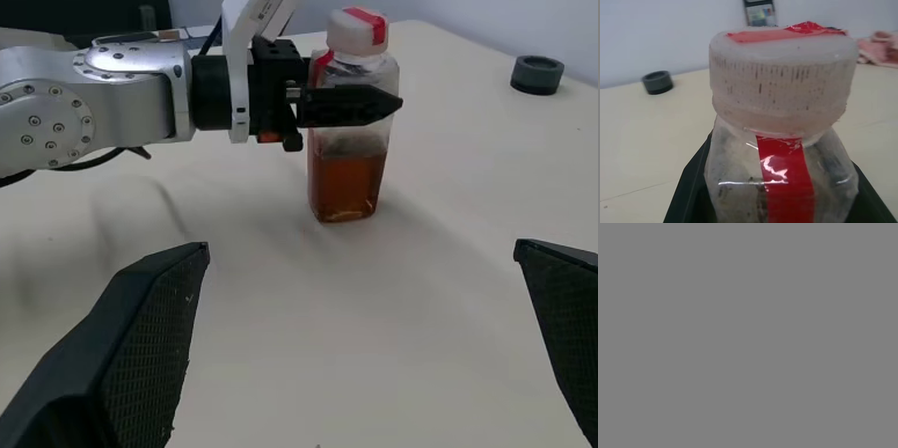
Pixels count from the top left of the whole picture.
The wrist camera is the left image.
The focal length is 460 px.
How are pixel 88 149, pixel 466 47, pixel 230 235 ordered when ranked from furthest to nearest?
pixel 466 47 → pixel 230 235 → pixel 88 149

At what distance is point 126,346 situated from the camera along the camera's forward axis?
0.213 feet

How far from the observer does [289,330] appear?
0.938ft

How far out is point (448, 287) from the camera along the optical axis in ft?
1.005

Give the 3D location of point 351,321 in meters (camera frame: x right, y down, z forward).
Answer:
(0.033, 0.061, 0.289)

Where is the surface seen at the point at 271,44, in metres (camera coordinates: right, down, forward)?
(-0.018, -0.117, 0.295)

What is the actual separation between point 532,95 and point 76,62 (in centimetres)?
52.2

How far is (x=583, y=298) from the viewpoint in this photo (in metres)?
0.076

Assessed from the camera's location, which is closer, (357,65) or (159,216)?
(357,65)

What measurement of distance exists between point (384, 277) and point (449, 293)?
1.78 inches

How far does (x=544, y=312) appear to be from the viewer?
90 millimetres

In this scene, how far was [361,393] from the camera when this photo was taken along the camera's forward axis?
0.821ft

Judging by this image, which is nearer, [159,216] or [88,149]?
[88,149]

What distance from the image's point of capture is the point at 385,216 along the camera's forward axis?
372mm

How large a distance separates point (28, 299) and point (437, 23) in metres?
0.755

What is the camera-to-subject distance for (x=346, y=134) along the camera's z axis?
1.004 feet

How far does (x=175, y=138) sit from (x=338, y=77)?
11.2 centimetres

